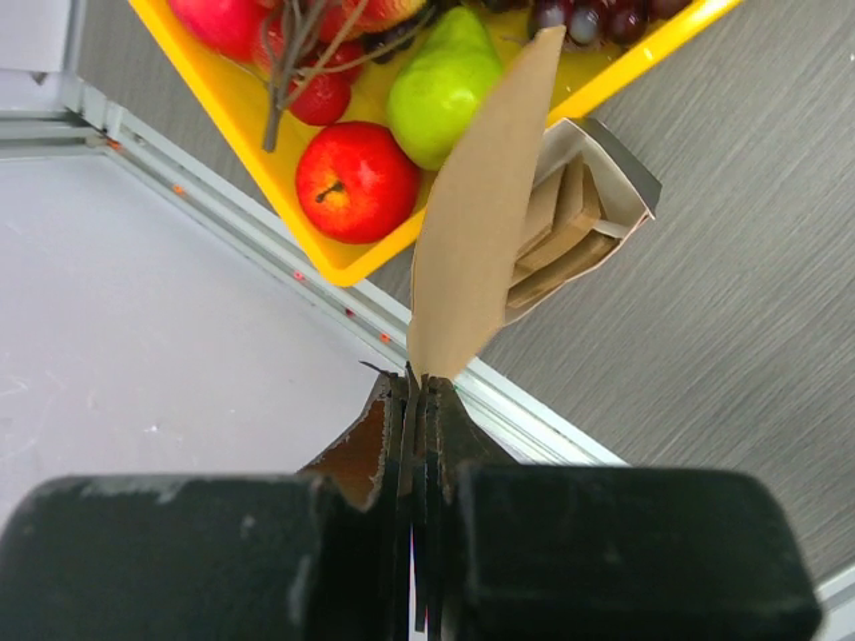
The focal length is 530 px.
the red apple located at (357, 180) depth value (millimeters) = 310
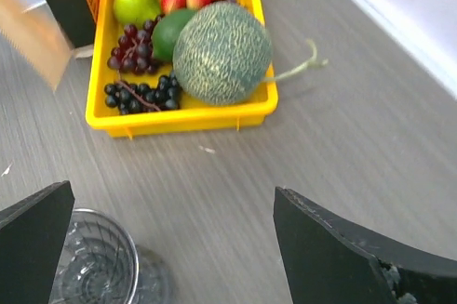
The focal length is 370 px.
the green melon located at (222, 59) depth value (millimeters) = 392
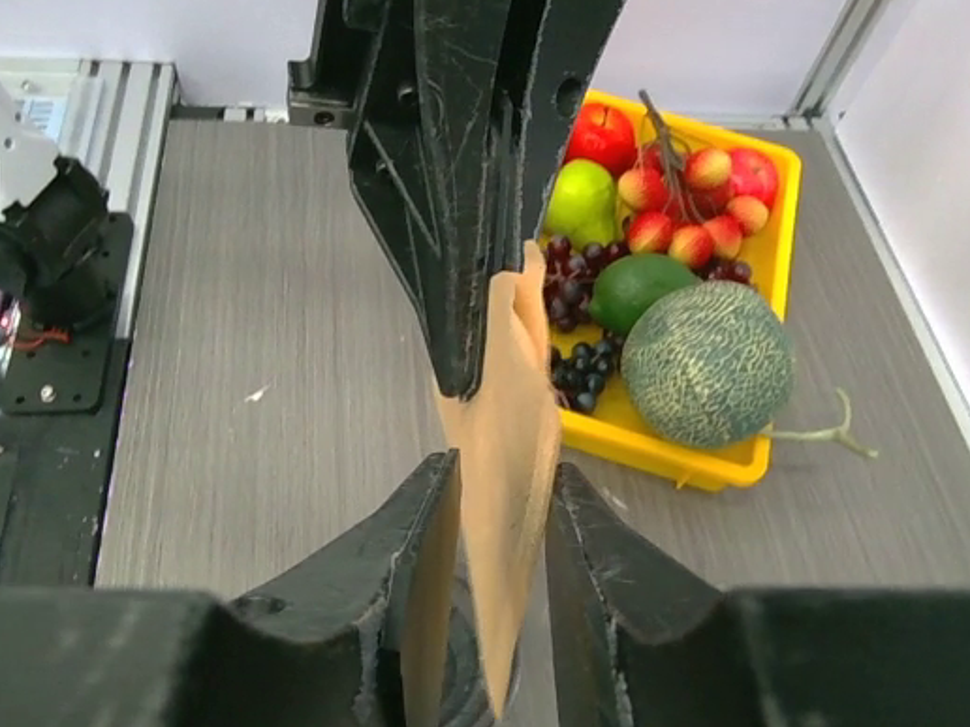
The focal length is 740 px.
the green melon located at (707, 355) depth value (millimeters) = 476
